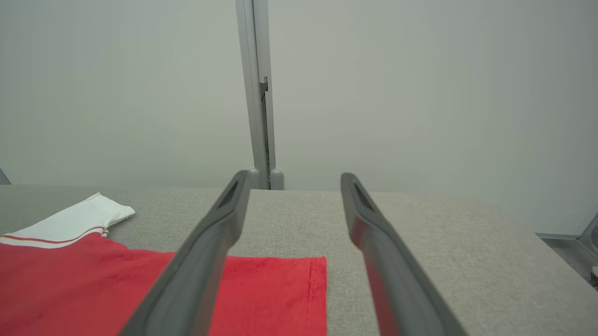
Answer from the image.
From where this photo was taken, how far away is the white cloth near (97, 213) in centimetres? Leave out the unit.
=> 32.9
